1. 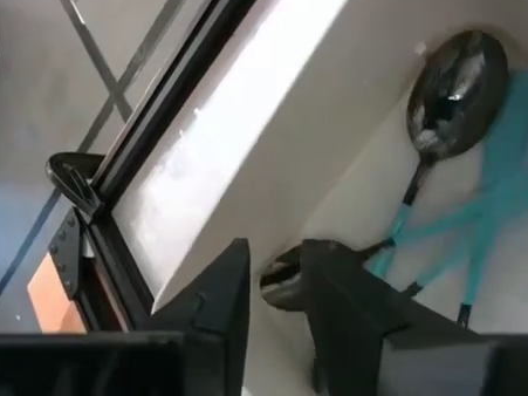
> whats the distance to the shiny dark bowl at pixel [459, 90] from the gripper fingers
4.4 inches
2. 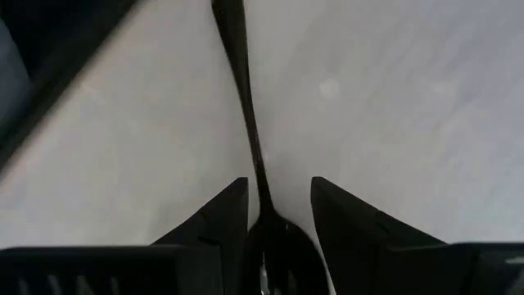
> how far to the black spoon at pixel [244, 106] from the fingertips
2.0 inches
